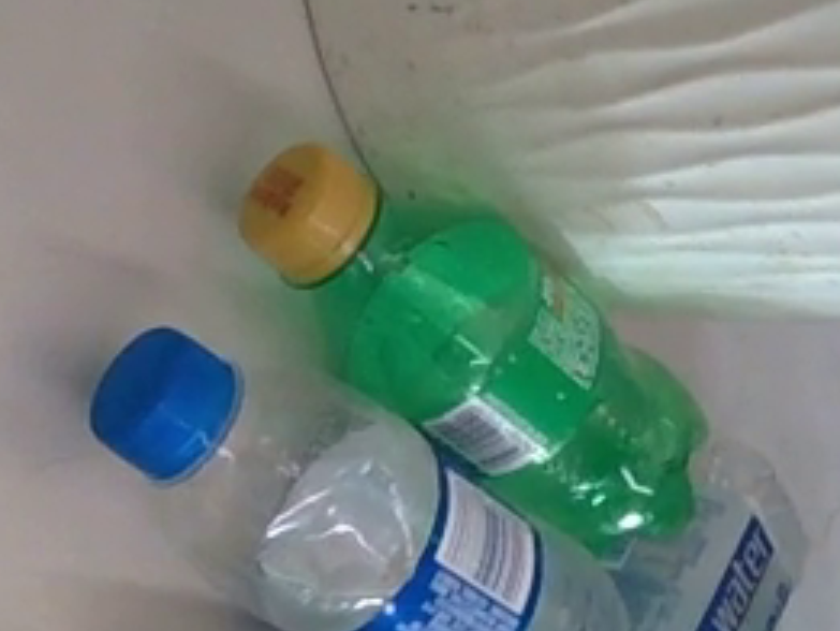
Put a dot at the midpoint of the bottle at (x=452, y=323) and the yellow cap at (x=310, y=210): is the yellow cap at (x=310, y=210) to the dot's right or left?
left
Would the yellow cap at (x=310, y=210) have to shift right in the image to move horizontally toward the bottle at (x=452, y=323)?
yes
